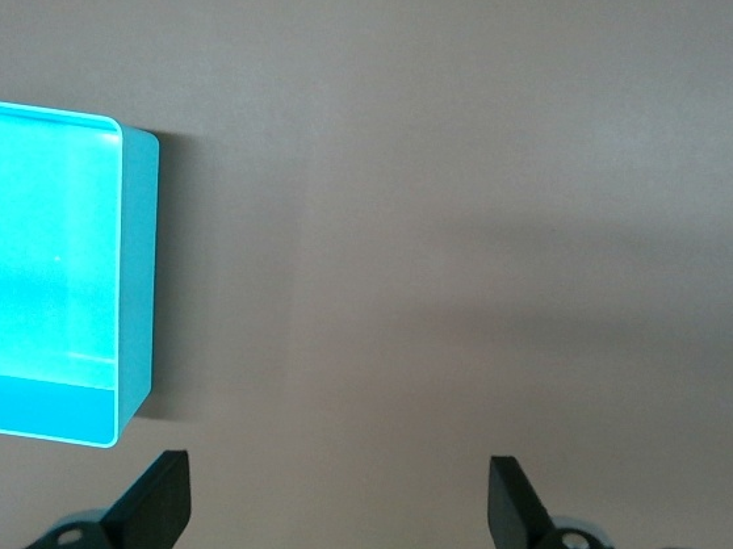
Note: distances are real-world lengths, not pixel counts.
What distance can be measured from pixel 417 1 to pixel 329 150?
16.8 cm

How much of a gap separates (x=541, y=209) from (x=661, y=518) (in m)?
0.42

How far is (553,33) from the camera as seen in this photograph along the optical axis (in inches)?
20.11

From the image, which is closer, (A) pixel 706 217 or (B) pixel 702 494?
(A) pixel 706 217

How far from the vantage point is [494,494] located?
0.14 metres

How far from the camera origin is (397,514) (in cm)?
62.7

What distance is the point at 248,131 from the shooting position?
53.8 cm

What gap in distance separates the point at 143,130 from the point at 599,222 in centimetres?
49.5

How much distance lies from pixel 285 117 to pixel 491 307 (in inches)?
11.92

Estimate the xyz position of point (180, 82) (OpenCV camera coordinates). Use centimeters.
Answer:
(-19.1, -19.8, 53.0)

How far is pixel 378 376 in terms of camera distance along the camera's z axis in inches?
23.19

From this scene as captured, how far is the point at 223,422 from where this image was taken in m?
0.61

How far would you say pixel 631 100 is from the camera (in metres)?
0.52

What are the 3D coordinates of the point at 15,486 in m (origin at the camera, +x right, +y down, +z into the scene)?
(-0.443, 0.268, 0.632)

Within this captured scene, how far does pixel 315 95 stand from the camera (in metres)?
0.53

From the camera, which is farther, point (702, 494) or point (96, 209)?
point (702, 494)

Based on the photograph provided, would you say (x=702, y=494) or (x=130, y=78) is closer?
(x=130, y=78)

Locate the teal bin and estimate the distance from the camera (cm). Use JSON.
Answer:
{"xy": [138, 273], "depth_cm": 52.1}
